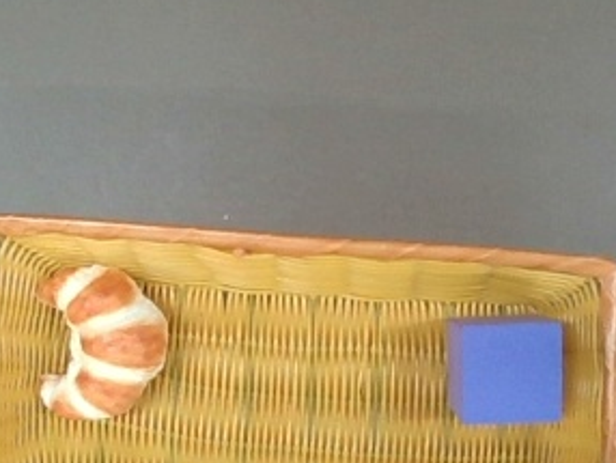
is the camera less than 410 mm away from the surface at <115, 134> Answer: Nope.
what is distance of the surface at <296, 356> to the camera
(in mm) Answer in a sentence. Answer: That's 554 mm.
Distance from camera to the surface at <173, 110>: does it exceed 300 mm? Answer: Yep.
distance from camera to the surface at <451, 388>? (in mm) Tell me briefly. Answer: Looks like 522 mm.
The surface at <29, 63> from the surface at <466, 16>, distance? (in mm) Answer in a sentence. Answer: My estimate is 293 mm.
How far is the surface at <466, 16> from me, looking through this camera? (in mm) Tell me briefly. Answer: Somewhere near 565 mm.
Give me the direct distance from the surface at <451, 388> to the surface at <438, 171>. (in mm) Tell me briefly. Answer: Around 145 mm, point to point.
